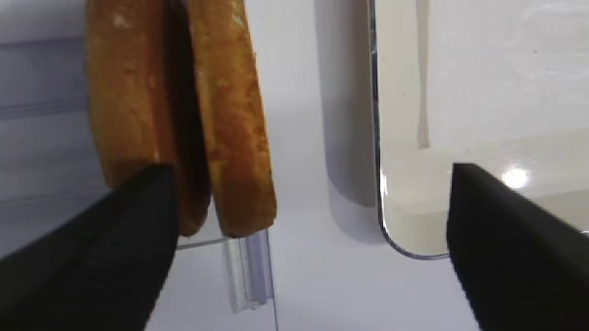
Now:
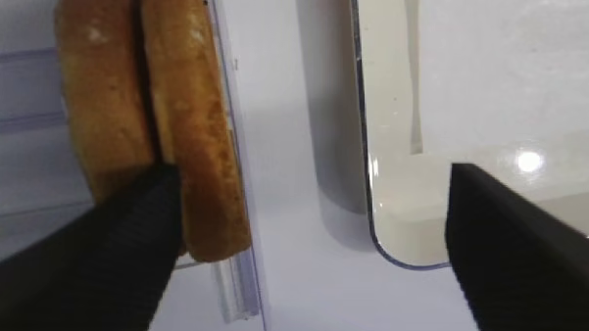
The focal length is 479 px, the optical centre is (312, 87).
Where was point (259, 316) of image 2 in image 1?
[268, 305]
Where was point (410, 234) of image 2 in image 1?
[415, 227]
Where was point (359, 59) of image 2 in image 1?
[374, 52]
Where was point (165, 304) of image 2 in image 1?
[175, 292]
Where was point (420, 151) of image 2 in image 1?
[427, 145]
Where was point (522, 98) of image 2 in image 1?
[524, 98]
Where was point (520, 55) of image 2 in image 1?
[522, 56]
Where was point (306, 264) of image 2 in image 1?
[313, 256]
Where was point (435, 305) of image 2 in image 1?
[437, 300]
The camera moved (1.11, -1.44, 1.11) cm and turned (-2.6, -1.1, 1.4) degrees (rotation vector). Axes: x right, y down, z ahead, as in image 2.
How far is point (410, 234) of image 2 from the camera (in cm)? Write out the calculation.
In image 1: (415, 227)
Lens distortion: small
Without the rotation = (415, 227) rotated by (2.6, 1.1, -1.4) degrees = (426, 202)
Parallax in y = 202 - 234 = -32 px
Pixels from centre = 202 - 87 = 115 px
Depth = (focal length × move down - pixels from centre × move ahead) / parallax = (479 × (-1.44) - 115 × 1.11) / (-32) = (-689.76 - 127.65) / (-32) = -817.41 / (-32) = 25.5 cm
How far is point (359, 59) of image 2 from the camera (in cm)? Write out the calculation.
In image 1: (374, 52)
Lens distortion: small
Without the rotation = (374, 52) rotated by (2.6, 1.1, -1.4) degrees = (383, 28)
Parallax in y = 28 - 59 = -31 px
Pixels from centre = 28 - 87 = -59 px
Depth = (focal length × move down - pixels from centre × move ahead) / parallax = (479 × (-1.44) - (-59) × 1.11) / (-31) = (-689.76 - (-65.49)) / (-31) = -624.27 / (-31) = 20.1 cm
